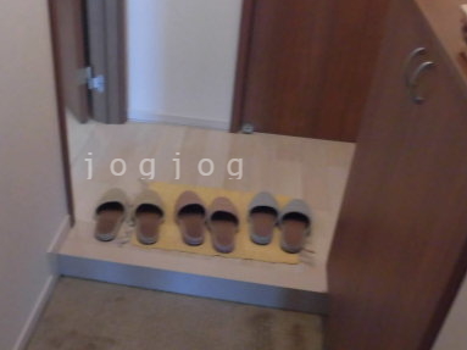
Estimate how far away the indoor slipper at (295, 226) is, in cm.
192.5
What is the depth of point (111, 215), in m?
1.932
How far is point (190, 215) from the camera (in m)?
1.921
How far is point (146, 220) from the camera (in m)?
1.924
